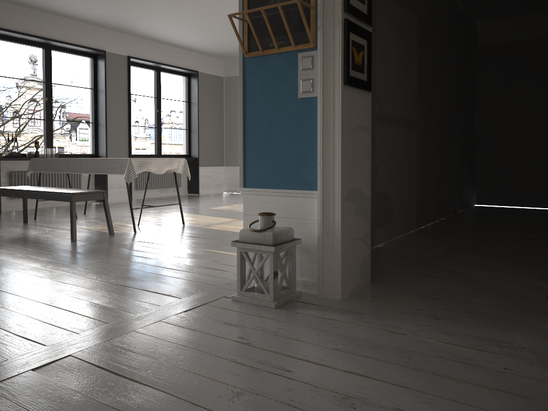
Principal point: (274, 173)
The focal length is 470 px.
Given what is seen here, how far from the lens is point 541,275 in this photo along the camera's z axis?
3144 millimetres

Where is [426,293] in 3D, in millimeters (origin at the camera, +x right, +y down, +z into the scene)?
(881, 694, 2730)

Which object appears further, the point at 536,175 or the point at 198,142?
the point at 198,142

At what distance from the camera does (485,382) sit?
1.64m

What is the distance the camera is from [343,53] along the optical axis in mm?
2570

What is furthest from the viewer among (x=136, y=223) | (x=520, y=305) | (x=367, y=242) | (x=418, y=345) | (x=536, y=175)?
(x=536, y=175)

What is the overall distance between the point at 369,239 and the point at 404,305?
0.52m

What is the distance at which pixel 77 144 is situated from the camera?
138ft

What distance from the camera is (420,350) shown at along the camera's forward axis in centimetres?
193

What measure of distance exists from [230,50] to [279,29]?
284 inches

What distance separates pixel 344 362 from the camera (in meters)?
1.81

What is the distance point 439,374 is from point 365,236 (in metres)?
1.21

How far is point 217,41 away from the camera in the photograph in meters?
8.99

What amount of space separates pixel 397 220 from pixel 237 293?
8.14 ft

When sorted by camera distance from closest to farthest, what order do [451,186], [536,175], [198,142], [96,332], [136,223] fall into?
[96,332] → [136,223] → [451,186] → [536,175] → [198,142]

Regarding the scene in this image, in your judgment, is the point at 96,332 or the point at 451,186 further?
the point at 451,186

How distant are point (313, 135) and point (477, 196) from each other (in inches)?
239

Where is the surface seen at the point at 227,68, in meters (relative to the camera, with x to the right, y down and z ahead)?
(-1.06, -2.37, 10.71)

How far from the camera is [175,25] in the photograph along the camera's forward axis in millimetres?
7900

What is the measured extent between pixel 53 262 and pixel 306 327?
2296 mm

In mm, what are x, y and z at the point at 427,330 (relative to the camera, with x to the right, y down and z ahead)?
(691, 709, 2134)

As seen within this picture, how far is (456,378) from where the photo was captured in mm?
1676

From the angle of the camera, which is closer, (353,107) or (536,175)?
(353,107)
